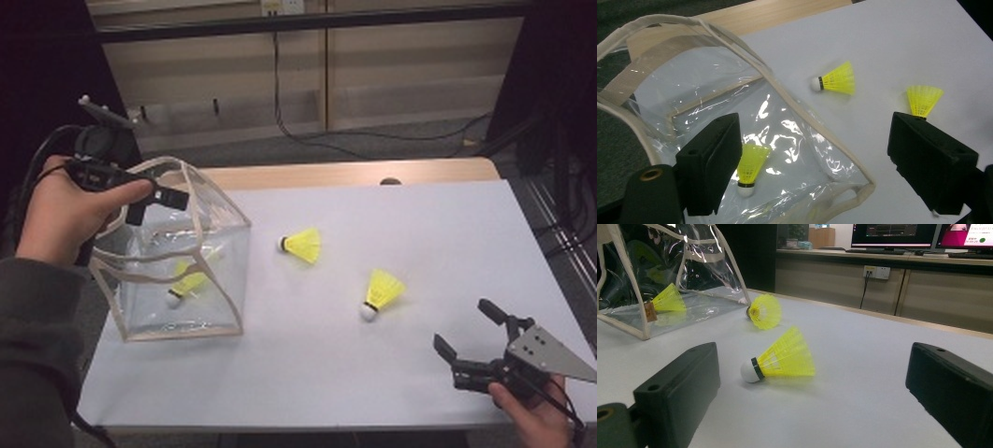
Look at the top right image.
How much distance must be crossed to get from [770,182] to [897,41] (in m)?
0.42

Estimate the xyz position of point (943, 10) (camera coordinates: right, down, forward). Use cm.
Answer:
(39.0, -26.6, 52.7)

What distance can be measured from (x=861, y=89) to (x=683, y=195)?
1.312 ft

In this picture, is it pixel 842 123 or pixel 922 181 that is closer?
pixel 922 181

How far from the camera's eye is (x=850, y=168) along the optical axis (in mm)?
363

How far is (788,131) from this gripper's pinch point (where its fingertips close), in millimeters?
257

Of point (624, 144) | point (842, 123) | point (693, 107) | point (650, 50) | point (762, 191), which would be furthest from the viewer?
point (624, 144)

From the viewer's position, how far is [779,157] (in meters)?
0.35

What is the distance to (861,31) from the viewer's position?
46.8 centimetres

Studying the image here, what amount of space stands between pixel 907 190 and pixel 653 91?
489mm

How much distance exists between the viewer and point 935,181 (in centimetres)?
7.0

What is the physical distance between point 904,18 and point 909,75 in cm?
16.2

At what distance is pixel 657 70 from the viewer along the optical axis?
371mm

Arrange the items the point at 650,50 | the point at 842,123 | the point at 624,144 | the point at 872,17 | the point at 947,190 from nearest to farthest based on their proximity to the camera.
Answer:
the point at 947,190, the point at 650,50, the point at 842,123, the point at 872,17, the point at 624,144

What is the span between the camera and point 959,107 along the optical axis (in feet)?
1.44

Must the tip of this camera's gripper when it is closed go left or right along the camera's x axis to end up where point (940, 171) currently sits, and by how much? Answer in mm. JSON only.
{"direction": "right", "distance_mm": 39}

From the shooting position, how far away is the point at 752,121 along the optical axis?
0.37 metres

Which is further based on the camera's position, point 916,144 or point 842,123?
point 842,123

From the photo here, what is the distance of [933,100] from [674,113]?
0.47 m

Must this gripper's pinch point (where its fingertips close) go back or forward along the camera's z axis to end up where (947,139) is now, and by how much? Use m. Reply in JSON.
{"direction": "back", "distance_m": 0.041}

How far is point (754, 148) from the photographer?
338 millimetres

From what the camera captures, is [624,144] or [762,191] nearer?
[762,191]

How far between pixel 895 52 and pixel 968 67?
0.601ft

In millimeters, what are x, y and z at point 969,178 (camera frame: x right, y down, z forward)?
(56, 21, 64)

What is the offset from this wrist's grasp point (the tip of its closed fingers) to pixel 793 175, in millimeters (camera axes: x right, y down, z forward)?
(-13, 101, 229)

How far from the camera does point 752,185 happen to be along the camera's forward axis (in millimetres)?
316

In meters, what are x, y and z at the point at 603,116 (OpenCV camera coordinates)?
(-0.952, 0.025, 1.001)
